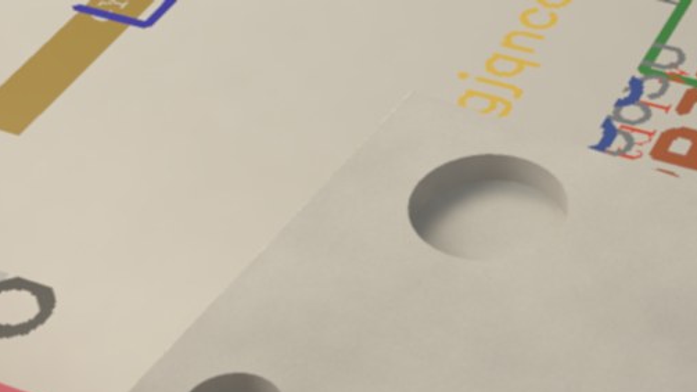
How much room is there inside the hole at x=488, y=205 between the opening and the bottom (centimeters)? 0.8
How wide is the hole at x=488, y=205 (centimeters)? 3.8
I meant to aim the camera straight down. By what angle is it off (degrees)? 49
